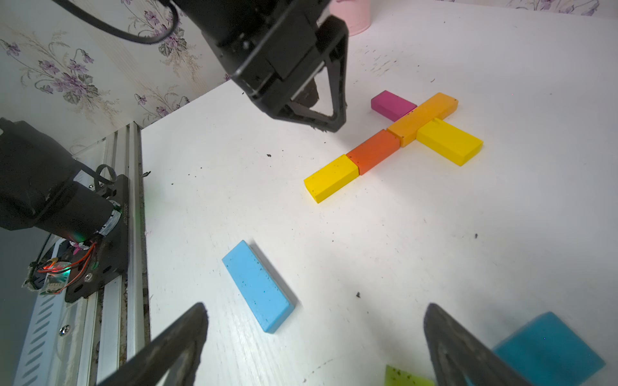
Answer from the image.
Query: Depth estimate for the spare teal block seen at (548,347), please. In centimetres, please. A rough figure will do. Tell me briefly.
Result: In camera coordinates, the spare teal block seen at (548,347) has a depth of 13 centimetres.
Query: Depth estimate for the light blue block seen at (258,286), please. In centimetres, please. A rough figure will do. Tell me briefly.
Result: In camera coordinates, the light blue block seen at (258,286) has a depth of 20 centimetres.
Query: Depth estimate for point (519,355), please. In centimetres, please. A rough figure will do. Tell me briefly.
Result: In camera coordinates, point (519,355) has a depth of 14 centimetres.
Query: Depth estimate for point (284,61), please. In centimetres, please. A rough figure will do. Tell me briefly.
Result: In camera coordinates, point (284,61) has a depth of 13 centimetres.
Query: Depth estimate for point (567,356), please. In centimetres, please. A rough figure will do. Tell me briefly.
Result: In camera coordinates, point (567,356) has a depth of 13 centimetres.
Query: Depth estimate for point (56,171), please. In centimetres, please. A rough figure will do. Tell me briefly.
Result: In camera coordinates, point (56,171) has a depth of 25 centimetres.
